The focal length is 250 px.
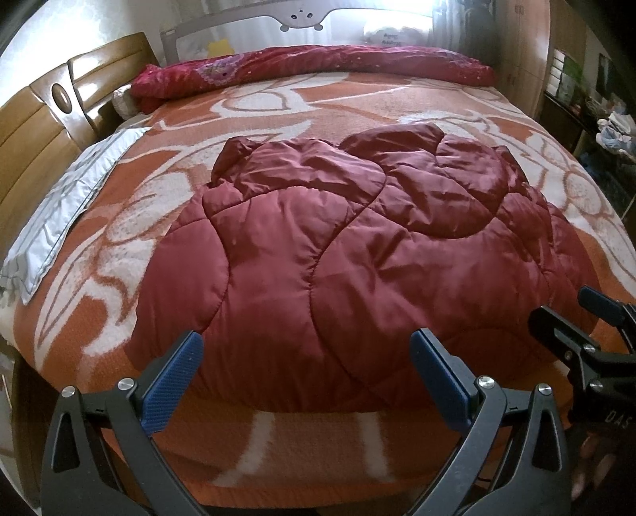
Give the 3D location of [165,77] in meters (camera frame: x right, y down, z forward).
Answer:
(-0.649, -0.844, 0.752)

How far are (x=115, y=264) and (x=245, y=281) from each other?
317 mm

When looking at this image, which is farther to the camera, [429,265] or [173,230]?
[173,230]

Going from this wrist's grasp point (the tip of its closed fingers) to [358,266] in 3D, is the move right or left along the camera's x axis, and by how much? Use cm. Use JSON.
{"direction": "right", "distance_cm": 3.4}

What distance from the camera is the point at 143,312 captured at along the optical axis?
0.504 feet

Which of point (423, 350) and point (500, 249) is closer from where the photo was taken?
point (423, 350)

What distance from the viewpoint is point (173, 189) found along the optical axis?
16.31 inches

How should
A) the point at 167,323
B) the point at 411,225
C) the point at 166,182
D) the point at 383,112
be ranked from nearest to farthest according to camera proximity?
the point at 167,323 → the point at 411,225 → the point at 166,182 → the point at 383,112

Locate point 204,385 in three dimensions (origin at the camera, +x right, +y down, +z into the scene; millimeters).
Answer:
(-69, 85, 140)

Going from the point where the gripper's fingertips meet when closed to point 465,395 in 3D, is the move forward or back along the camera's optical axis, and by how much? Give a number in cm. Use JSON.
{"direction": "back", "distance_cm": 7.4}

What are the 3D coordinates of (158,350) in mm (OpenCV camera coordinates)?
(-105, 64, 144)

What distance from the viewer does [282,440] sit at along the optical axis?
0.179 metres

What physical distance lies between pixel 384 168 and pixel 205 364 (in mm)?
232

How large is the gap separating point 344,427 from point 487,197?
0.250m

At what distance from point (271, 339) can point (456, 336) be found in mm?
112

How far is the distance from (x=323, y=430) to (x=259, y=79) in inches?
43.88

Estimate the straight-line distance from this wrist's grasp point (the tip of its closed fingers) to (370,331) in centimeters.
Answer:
3.7

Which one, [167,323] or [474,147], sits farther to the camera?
[474,147]

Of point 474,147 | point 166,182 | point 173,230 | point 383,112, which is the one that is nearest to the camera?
point 173,230

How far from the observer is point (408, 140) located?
243 mm

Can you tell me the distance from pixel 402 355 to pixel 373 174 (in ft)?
0.533

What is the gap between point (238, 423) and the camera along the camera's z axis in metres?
0.188

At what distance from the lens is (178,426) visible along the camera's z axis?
0.608 feet

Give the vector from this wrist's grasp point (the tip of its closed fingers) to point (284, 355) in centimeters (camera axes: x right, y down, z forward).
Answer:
(-1.2, 2.0, 0.2)

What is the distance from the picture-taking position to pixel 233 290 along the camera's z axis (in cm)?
15.4

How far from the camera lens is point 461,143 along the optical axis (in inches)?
9.34

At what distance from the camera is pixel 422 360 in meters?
0.089
